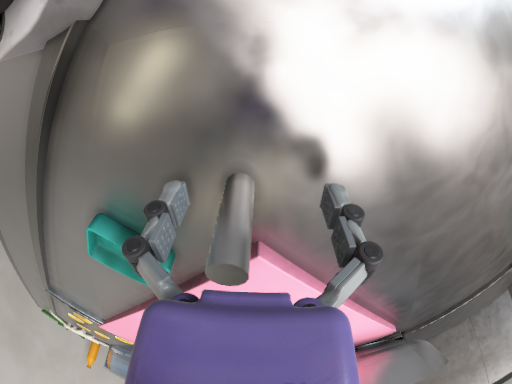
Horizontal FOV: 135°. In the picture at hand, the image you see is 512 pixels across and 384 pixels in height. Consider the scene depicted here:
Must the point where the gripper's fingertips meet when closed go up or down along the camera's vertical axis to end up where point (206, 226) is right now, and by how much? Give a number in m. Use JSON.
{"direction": "down", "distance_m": 0.028}

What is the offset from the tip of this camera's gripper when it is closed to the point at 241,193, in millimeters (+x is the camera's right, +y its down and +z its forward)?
(-7, 0, -6)

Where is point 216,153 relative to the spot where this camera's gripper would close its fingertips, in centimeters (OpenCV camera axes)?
(-2.4, -2.5, 0.3)

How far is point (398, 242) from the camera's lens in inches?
7.23

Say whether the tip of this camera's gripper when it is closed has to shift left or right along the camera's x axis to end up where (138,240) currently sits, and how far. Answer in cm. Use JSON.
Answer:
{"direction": "left", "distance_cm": 5.2}

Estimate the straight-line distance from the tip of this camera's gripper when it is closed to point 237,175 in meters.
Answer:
0.018

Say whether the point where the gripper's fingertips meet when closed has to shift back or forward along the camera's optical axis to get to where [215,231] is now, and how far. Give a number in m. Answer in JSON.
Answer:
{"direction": "back", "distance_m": 0.025}

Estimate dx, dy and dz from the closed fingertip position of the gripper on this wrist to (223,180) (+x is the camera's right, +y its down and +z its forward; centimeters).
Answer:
(-2.1, -0.8, 1.5)

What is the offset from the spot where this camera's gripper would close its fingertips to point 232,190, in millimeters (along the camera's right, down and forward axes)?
(-13, -1, -4)

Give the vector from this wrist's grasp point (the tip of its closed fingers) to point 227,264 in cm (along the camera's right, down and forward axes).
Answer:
(-1.1, 3.0, -4.4)

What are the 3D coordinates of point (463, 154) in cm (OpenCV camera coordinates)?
(17.3, -3.1, 12.0)

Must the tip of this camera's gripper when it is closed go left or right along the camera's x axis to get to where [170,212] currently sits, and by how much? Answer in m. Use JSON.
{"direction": "left", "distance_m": 0.045}

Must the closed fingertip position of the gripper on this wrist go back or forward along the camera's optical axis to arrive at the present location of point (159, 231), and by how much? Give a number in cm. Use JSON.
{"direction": "back", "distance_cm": 3.7}

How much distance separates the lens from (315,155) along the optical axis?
132mm

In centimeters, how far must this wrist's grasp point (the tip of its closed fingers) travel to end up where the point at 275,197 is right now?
2.7

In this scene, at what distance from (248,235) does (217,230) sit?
0.051 feet

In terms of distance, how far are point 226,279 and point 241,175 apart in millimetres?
68

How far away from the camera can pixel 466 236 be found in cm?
18.3

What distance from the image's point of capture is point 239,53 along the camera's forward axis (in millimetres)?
97

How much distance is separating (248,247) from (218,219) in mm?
23
